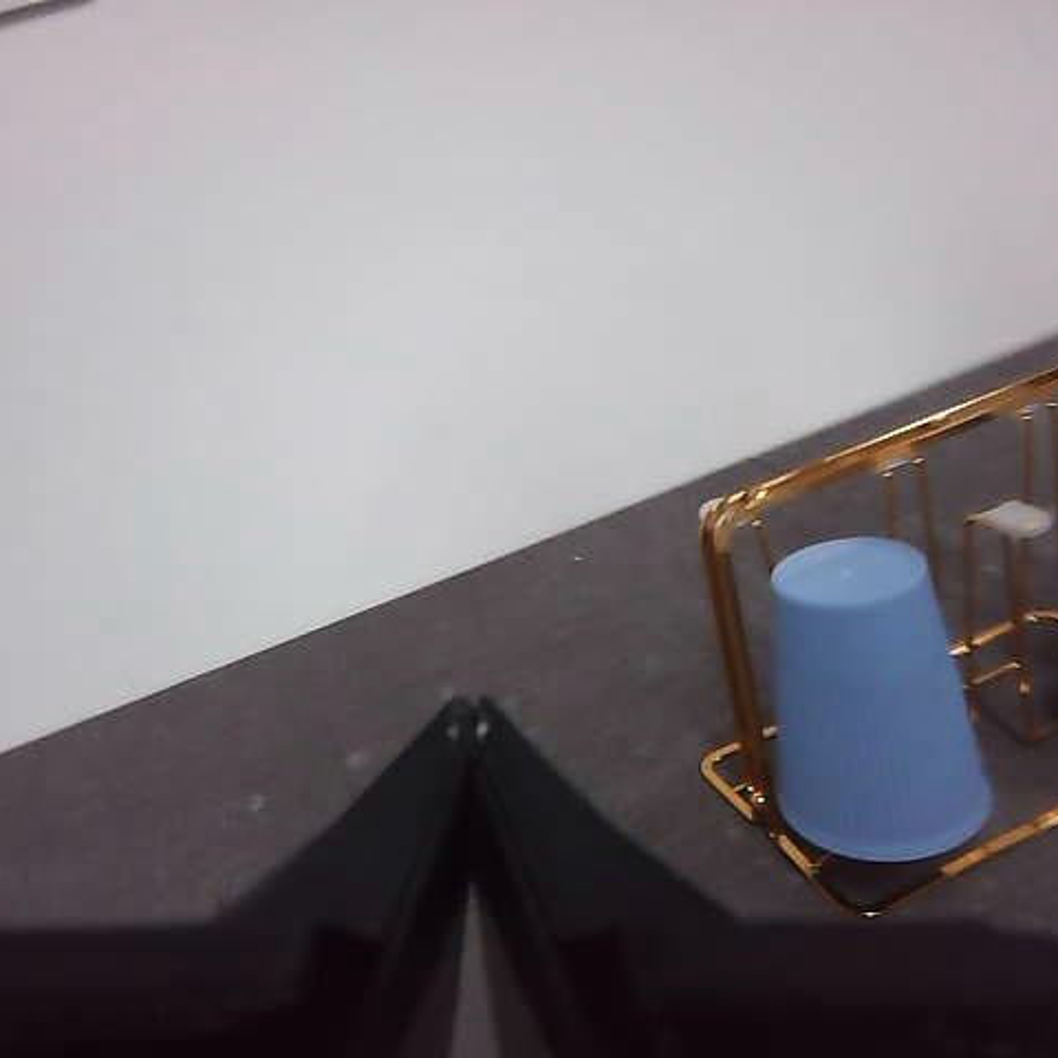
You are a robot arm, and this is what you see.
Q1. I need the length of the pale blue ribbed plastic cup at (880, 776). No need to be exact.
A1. 13 cm

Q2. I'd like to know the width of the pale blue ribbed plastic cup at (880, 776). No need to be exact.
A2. 7 cm

